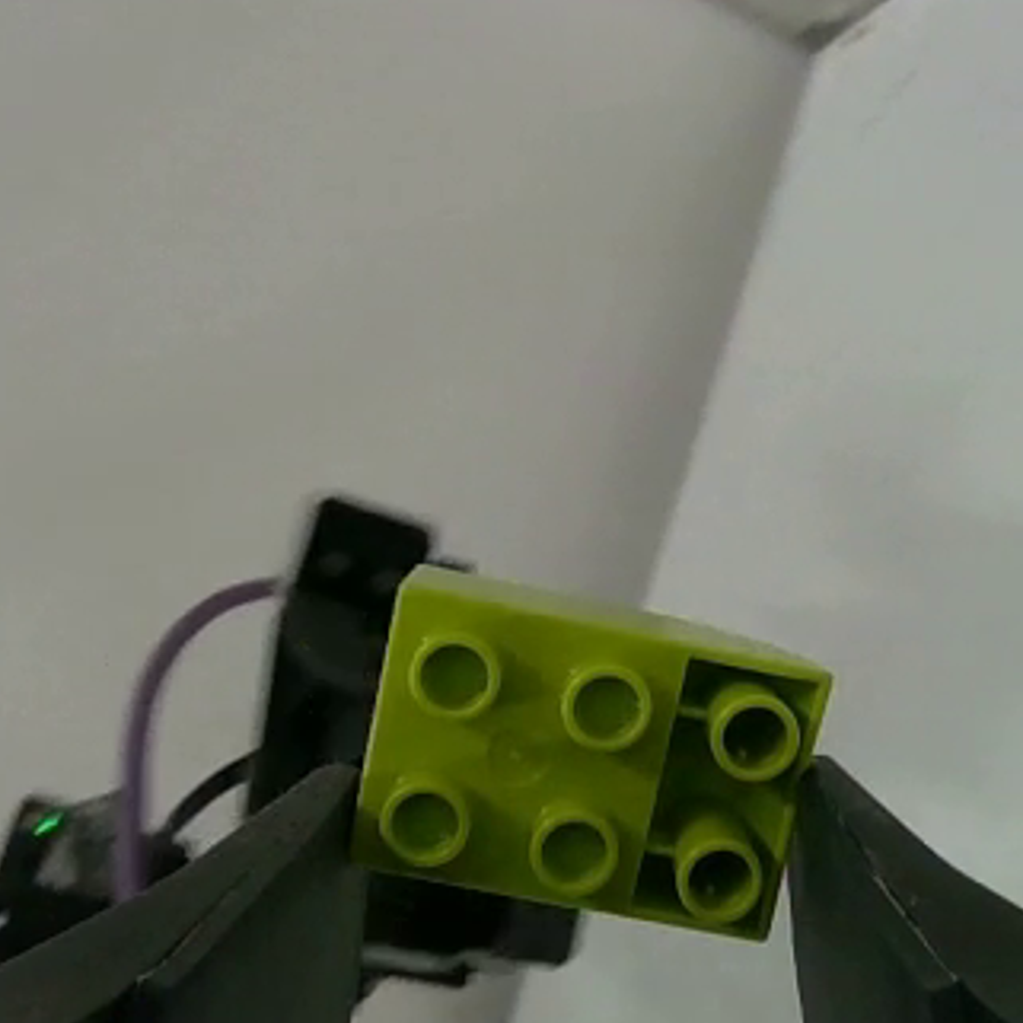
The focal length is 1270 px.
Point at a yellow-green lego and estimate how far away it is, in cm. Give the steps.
Position in the image: (587, 756)
Edges: (377, 713), (793, 794)
Span in pixels = sqrt((793 - 377)^2 + (794 - 713)^2) = 424 px
Physical span ≈ 4.6 cm
Depth = focal length * physical span / span in pixels = 1270 * 4.6 / 424 = 13.8 cm
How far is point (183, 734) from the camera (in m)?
0.774
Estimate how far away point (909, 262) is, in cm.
58.8
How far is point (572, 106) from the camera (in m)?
0.821
